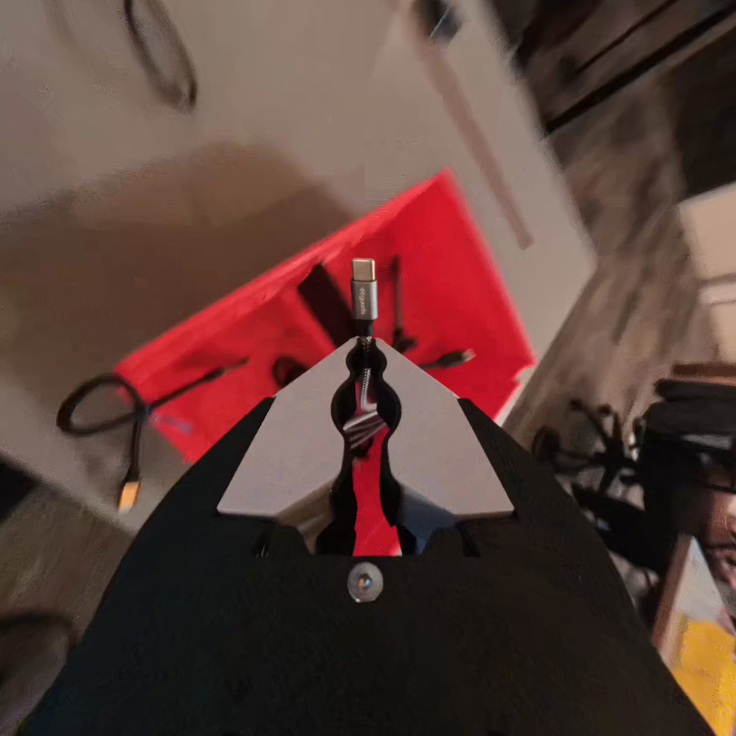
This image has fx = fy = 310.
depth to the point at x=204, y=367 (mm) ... 255
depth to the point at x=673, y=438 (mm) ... 1511
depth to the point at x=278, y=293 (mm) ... 278
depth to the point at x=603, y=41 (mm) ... 2177
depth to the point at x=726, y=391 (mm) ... 1405
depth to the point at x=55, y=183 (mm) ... 213
